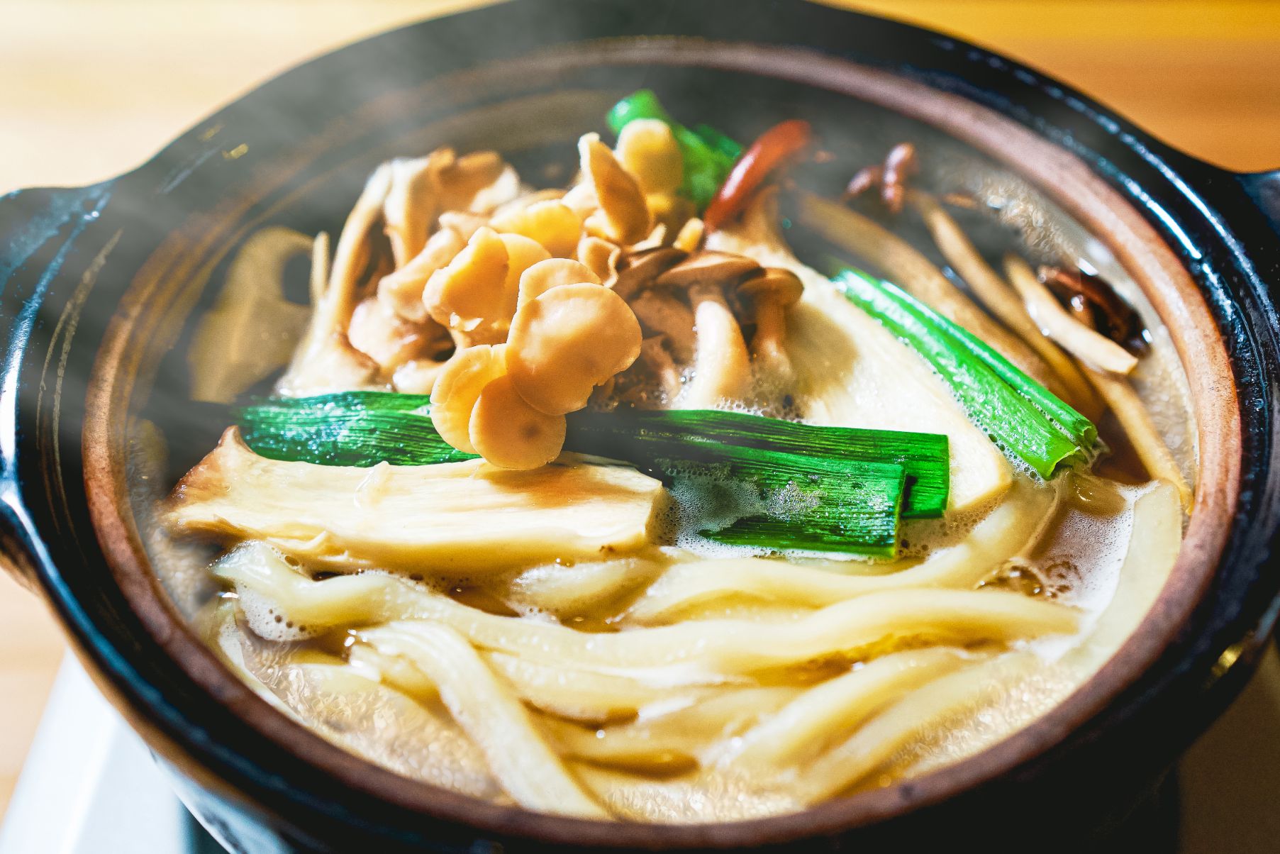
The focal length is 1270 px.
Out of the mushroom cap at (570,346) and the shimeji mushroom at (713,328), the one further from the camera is the shimeji mushroom.
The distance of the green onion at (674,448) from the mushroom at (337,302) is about 72 mm.
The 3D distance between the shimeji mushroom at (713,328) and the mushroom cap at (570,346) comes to 38 mm.
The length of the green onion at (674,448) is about 112 mm.
